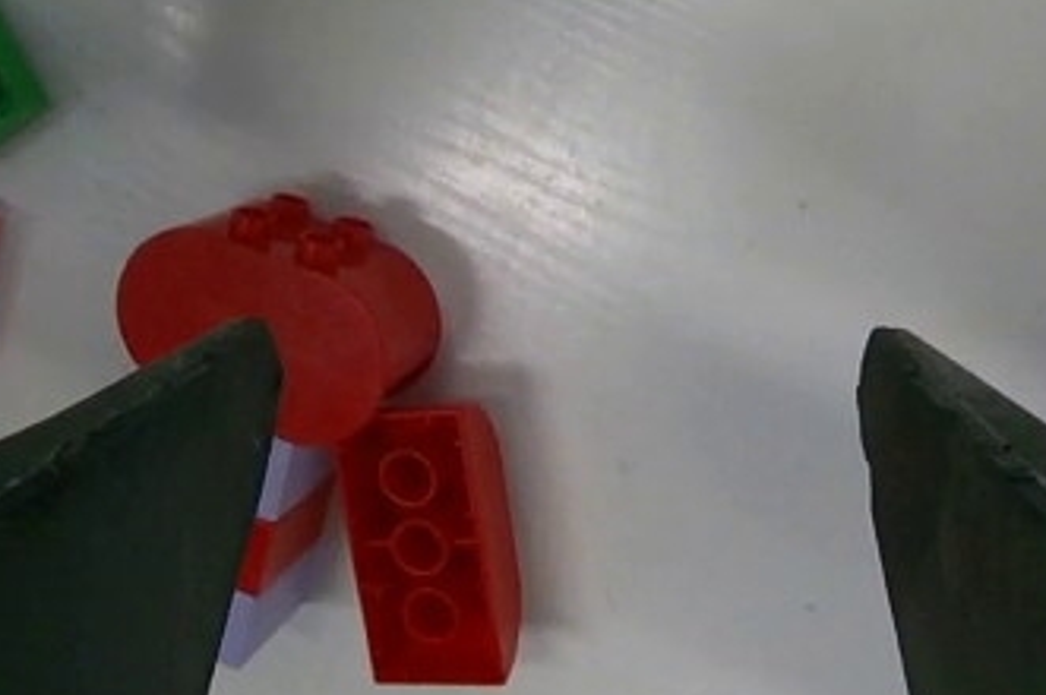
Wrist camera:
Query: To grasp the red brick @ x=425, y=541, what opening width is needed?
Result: Somewhere near 1.4 inches.
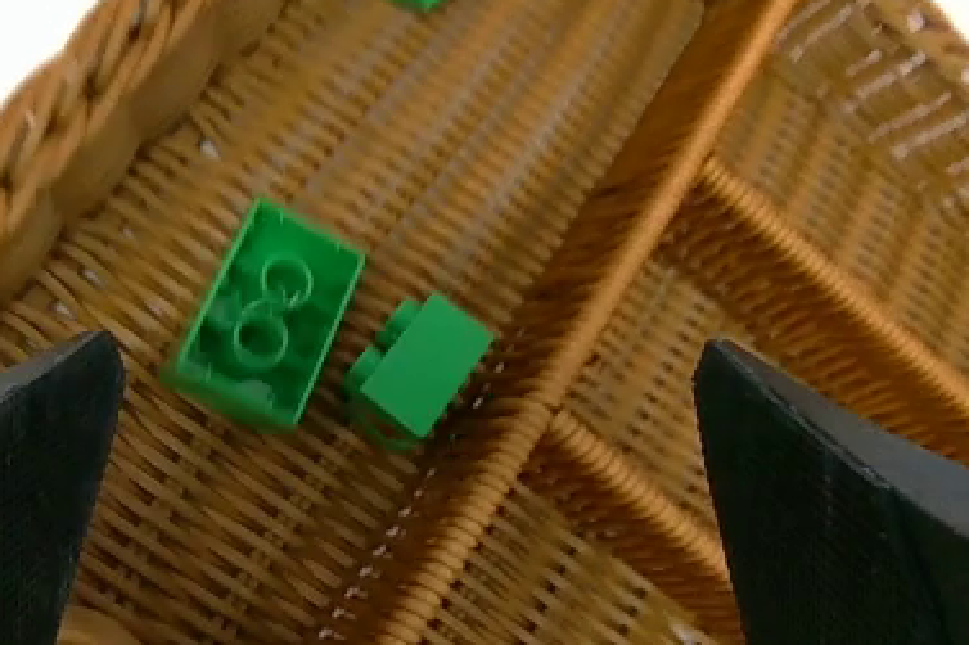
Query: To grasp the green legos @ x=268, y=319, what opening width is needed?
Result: Somewhere near 1.3 inches.
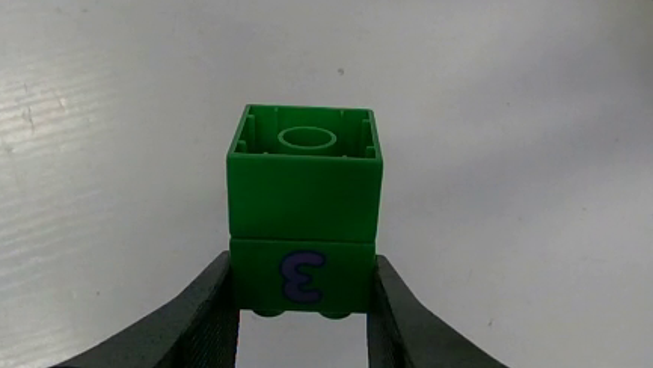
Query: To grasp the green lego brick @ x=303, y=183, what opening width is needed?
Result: Somewhere near 1.2 inches.
